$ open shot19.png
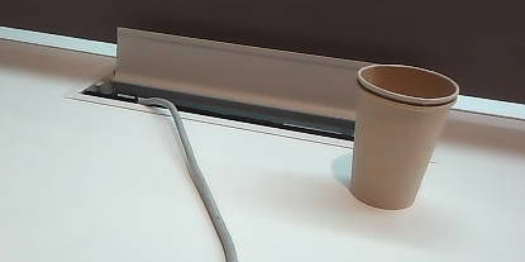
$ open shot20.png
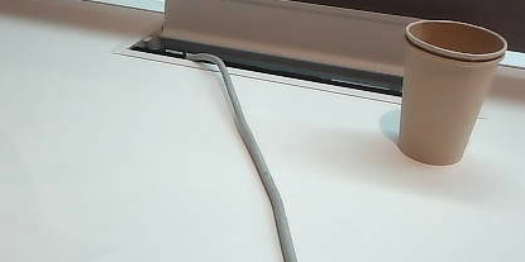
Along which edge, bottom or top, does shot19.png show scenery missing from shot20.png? top
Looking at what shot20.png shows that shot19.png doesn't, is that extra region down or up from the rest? down
